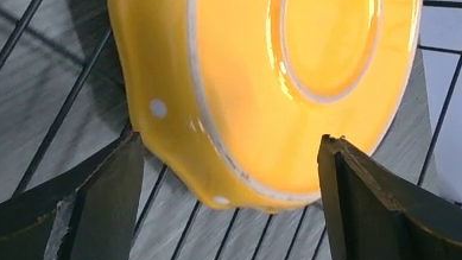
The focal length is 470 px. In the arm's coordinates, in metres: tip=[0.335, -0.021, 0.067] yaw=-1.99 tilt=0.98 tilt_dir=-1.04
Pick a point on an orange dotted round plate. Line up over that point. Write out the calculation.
Orange dotted round plate: at (272, 13)
Where the gripper would land: (206, 141)
Error right in the image ≈ 0.028 m
Error up in the image ≈ 0.044 m
Image right, in the arm's axes = (cos(yaw), sin(yaw)) = (cos(-1.99), sin(-1.99)) = (-0.407, -0.913)
Image up, in the arm's axes = (-sin(yaw), cos(yaw)) = (0.913, -0.407)
Move = error right · image right + error up · image up = 0.028 · (-0.407, -0.913) + 0.044 · (0.913, -0.407) = (0.029, -0.043) m
Target = tip + move = (0.335, -0.021) + (0.029, -0.043) = (0.364, -0.064) m
Length of the move = √(0.029² + (-0.043)²) = 0.052 m
Lined up before moving (within 0.02 m)? 0.052 ≥ 0.02, so no
